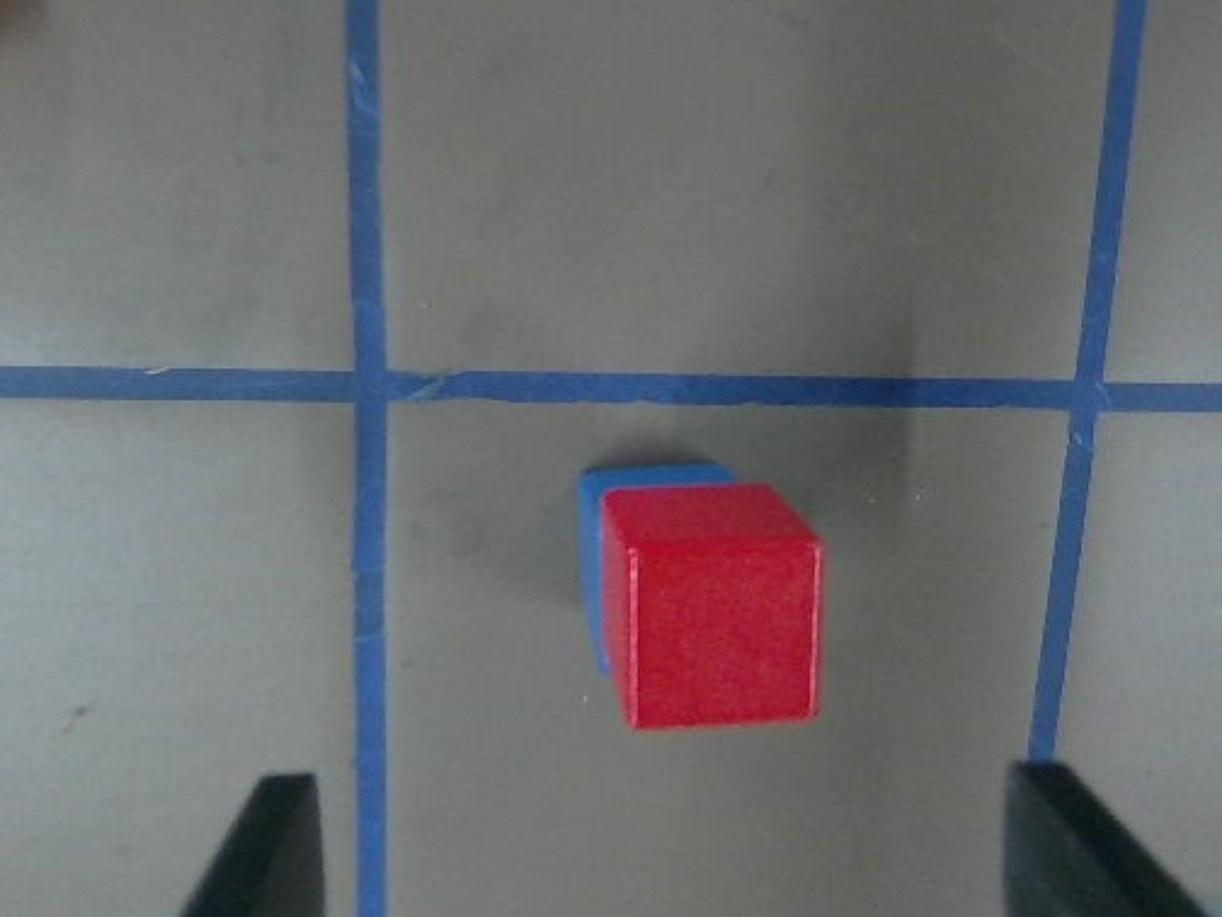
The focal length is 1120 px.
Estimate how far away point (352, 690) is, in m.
0.37
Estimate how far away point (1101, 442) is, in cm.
38.1
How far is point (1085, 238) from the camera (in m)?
0.37
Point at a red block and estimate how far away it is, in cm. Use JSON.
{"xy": [716, 568], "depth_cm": 27.3}
